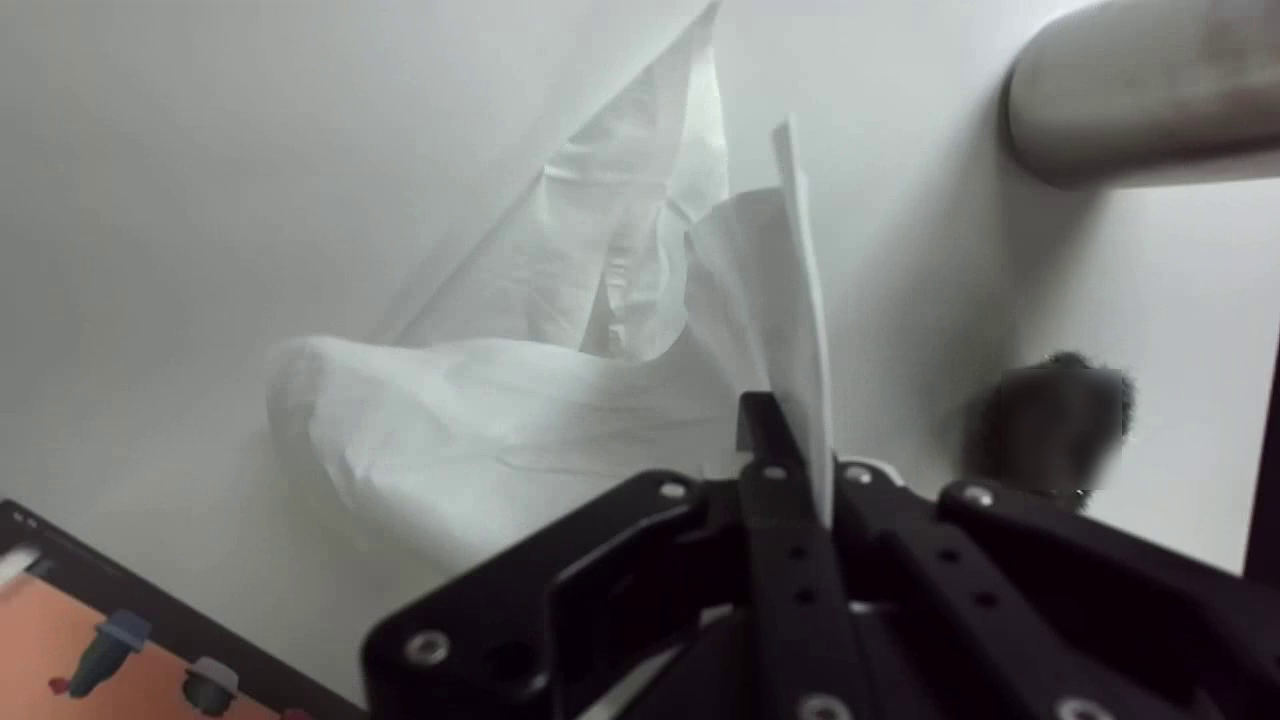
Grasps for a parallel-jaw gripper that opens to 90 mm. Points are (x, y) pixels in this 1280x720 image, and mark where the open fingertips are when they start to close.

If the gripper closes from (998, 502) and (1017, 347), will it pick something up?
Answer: No

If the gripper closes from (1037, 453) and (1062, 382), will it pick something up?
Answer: No

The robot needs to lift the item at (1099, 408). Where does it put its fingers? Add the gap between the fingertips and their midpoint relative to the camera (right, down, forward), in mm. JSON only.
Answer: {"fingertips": [[1054, 351], [1058, 500]], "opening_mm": 90, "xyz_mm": [234, 36, 415]}

